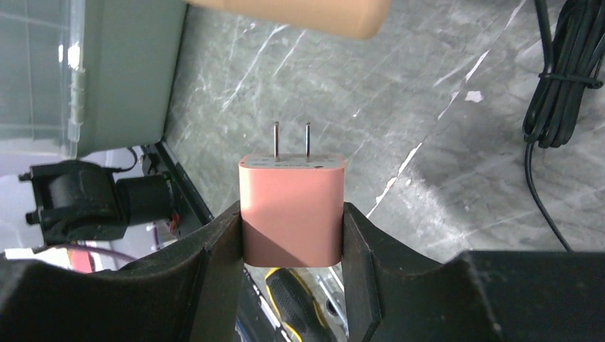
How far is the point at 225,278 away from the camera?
0.335 feet

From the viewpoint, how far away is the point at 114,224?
34.1 cm

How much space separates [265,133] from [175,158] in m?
0.20

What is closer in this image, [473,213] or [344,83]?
[473,213]

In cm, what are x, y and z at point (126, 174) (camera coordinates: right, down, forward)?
(-29.1, 0.7, 49.3)

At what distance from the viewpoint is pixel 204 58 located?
34.7 centimetres

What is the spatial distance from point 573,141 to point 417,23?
10.1 centimetres

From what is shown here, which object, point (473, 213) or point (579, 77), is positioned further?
point (473, 213)

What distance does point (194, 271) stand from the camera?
7.6cm

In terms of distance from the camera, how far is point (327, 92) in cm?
23.1

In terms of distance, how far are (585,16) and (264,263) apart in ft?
0.55

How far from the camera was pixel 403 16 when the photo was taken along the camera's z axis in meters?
0.18

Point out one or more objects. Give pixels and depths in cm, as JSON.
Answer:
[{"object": "pink plug", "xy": [292, 209], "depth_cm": 12.0}]

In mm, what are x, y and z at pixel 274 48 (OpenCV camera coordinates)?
(-29, -104, 266)

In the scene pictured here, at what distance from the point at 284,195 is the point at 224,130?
0.23m

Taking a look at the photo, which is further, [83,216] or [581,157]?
[83,216]

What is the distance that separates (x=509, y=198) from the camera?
156 millimetres

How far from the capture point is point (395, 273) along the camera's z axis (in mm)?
60
